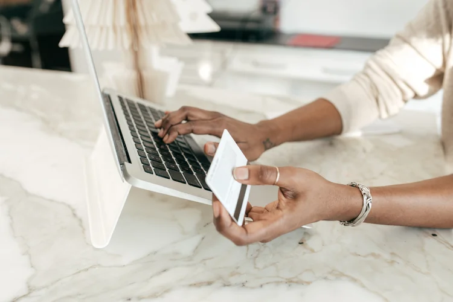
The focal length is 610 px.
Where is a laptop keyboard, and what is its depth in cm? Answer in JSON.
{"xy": [161, 151], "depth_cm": 71.8}
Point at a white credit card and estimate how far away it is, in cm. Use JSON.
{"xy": [226, 179], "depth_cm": 58.6}
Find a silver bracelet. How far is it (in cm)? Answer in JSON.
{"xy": [363, 208], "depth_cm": 66.3}
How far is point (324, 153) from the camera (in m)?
0.892
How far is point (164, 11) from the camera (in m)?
0.924
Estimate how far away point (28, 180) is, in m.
0.799
